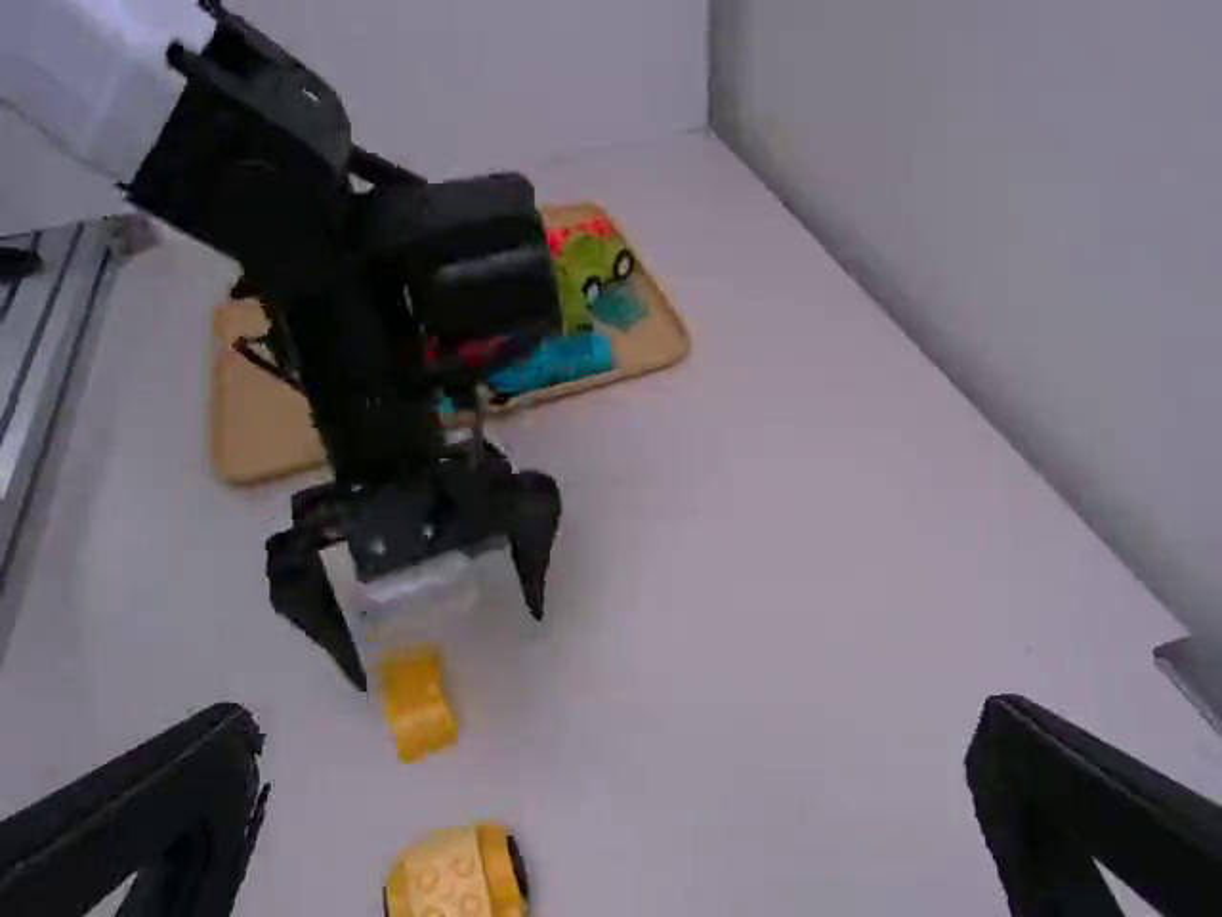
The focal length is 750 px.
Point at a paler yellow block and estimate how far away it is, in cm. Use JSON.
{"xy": [464, 870], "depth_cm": 32.3}
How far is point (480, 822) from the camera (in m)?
0.37
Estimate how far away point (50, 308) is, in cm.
65.8
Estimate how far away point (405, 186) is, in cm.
32.0
